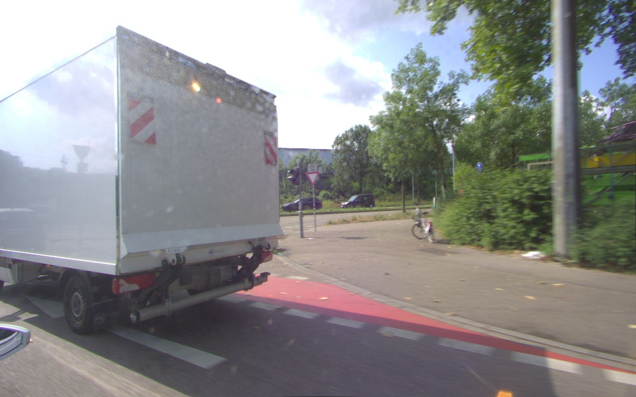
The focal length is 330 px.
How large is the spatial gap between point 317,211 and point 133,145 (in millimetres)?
29520

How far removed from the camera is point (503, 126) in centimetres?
2103

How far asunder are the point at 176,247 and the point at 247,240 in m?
1.08

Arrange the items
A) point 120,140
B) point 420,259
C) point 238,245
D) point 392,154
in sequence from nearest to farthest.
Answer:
point 120,140, point 238,245, point 420,259, point 392,154

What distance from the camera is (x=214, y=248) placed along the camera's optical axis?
14.5 ft

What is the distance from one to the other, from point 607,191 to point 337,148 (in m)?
37.8

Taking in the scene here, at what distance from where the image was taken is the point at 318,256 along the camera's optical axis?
359 inches

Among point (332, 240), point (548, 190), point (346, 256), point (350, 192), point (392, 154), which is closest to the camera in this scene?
point (548, 190)

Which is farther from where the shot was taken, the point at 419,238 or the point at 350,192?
the point at 350,192

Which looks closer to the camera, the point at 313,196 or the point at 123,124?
the point at 123,124

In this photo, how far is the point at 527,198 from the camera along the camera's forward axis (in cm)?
801

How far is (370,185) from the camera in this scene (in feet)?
207

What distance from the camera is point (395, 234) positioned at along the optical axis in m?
13.3

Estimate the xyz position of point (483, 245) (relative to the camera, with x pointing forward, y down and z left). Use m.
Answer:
(8.50, 1.03, -4.33)

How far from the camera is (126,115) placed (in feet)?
11.5

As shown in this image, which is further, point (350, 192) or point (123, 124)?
point (350, 192)

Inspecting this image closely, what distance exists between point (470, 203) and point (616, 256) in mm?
3829

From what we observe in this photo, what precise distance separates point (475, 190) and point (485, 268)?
340 cm

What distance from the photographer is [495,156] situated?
21.2 m

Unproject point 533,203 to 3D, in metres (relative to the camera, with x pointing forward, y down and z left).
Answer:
(7.96, -0.02, -5.27)

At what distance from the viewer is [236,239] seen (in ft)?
15.4

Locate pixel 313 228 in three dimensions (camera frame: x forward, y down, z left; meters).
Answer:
(18.91, 1.35, 0.29)

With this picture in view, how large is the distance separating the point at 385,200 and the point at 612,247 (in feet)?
172
